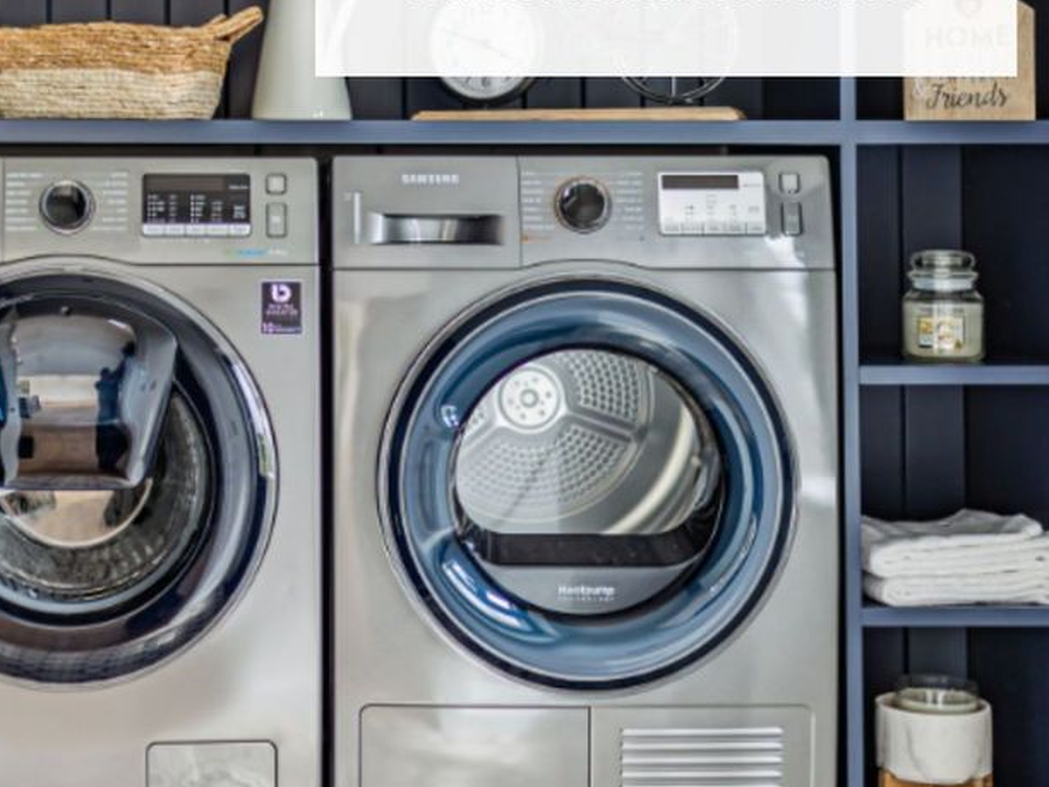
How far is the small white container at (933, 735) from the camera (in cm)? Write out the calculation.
Endpoints: (874, 735), (992, 735)
Real size ≈ 16.0 cm
Size in the image = 992 − 874 = 118 px
Focal length ≈ 2050 px
Distance from the camera = focal length × real size / size in the image = 2050 × 16.0 / 118 = 278.0 cm
